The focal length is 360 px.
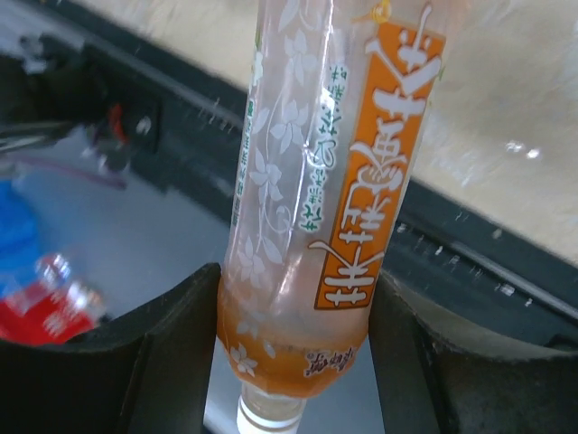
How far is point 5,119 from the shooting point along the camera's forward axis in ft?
1.020

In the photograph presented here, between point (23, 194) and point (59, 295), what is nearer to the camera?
point (23, 194)

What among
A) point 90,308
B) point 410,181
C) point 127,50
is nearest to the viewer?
point 410,181

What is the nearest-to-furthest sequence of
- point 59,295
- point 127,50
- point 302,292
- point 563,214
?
point 302,292 < point 563,214 < point 127,50 < point 59,295

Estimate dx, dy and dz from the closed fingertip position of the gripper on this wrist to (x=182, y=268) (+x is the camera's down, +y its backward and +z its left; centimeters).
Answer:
(4.6, -34.9, 15.8)

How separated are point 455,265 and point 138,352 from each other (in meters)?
0.267

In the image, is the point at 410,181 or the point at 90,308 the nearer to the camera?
the point at 410,181

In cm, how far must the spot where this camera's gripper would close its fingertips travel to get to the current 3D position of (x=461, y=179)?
16.6

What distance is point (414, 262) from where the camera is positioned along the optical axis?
11.74 inches

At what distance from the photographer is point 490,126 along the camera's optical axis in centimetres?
22.9

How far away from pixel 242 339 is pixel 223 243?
318mm

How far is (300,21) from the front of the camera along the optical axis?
8.6 cm

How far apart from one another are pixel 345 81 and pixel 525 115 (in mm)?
186

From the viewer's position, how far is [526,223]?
24.3cm

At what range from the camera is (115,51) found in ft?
1.252

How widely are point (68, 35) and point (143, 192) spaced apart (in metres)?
0.198

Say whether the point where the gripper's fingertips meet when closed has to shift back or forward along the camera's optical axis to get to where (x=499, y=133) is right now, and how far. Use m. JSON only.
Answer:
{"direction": "forward", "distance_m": 0.078}

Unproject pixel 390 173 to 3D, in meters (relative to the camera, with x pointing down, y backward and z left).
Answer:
(-0.013, -0.096, -0.026)

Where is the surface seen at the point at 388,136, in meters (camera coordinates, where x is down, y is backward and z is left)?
(-0.022, -0.092, -0.024)

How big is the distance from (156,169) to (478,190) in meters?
0.352

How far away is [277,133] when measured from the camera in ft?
0.313

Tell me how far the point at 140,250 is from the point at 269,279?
0.493m

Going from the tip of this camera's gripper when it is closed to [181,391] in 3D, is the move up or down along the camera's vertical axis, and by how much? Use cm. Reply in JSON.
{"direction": "down", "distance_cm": 2.3}

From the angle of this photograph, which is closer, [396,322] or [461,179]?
[396,322]

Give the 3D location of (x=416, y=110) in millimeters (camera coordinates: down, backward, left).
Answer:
(-29, -91, -31)

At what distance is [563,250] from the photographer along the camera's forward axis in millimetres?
238

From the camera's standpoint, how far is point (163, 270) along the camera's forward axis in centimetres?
53.1
